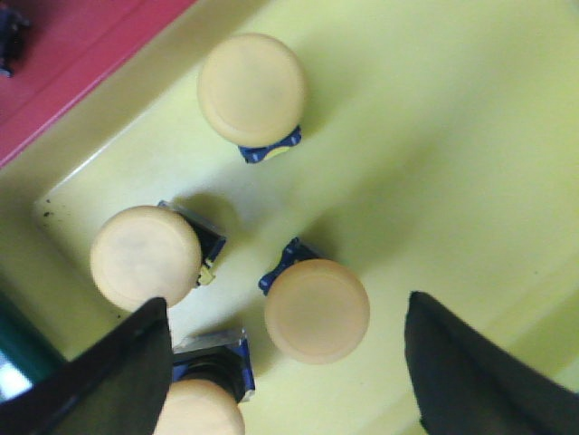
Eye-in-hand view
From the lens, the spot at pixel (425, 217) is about 234mm away.
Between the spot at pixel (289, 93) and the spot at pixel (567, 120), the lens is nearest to the spot at pixel (289, 93).
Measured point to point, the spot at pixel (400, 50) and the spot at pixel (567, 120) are 95mm apart.
